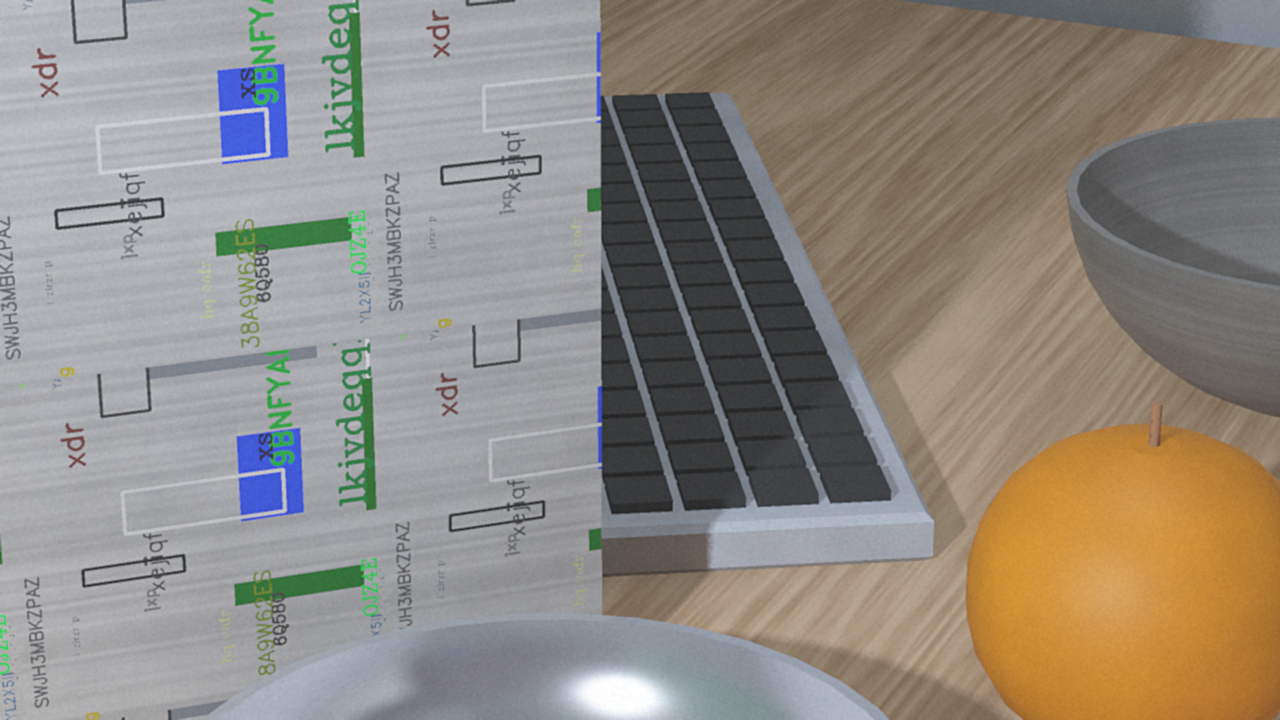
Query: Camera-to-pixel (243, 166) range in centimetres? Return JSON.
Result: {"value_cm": 65.7}
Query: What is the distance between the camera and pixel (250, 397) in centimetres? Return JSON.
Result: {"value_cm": 67.7}
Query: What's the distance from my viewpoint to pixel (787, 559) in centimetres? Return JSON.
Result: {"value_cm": 79.6}
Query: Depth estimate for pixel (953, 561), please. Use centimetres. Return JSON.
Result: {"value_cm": 80.2}
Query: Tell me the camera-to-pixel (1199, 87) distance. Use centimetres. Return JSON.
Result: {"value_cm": 117.5}
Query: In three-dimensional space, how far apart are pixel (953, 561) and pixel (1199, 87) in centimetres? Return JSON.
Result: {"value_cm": 42.4}
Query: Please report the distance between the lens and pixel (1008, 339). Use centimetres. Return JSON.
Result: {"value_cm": 94.2}
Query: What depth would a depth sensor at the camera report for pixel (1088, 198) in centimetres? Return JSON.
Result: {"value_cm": 92.1}
